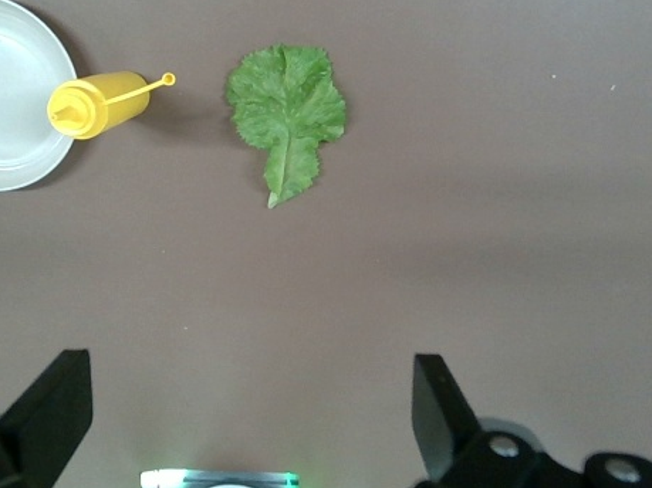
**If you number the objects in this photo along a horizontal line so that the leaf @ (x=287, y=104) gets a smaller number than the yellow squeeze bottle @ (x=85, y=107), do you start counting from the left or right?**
Right

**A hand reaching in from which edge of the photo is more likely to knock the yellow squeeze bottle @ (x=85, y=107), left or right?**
Left

